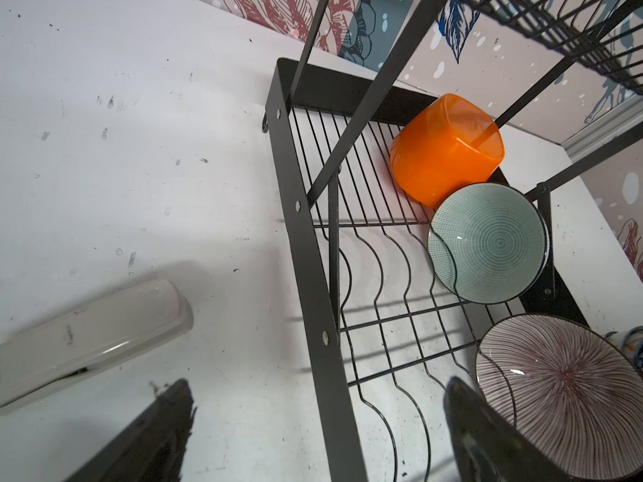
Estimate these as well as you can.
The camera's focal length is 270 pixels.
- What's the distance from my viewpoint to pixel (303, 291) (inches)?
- 8.1 in
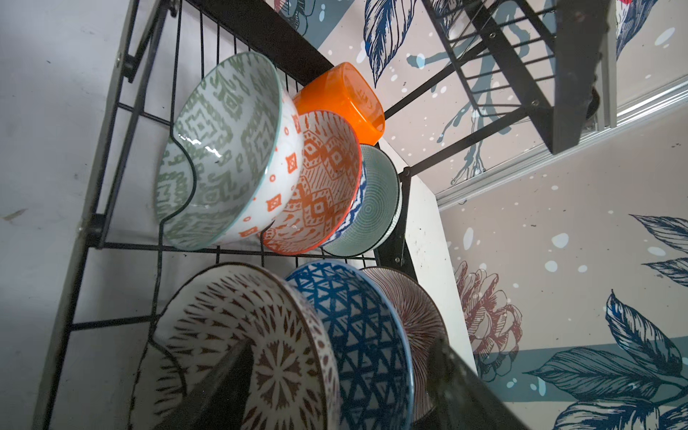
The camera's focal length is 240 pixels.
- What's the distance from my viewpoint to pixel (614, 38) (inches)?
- 17.0 in
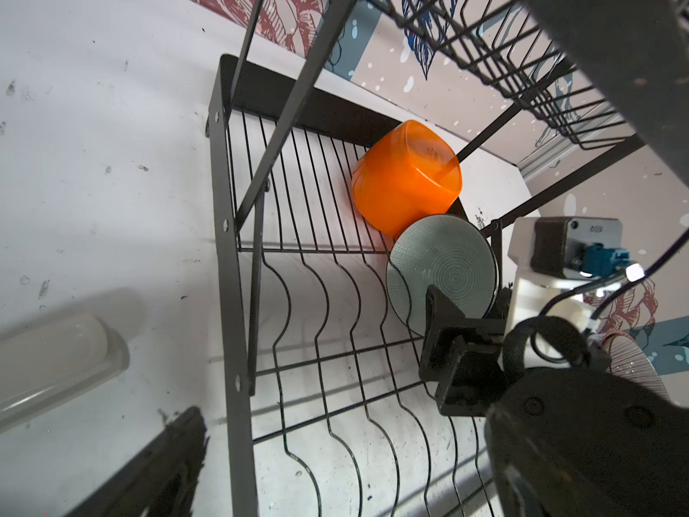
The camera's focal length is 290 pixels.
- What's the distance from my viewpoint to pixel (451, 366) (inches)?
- 7.6 in
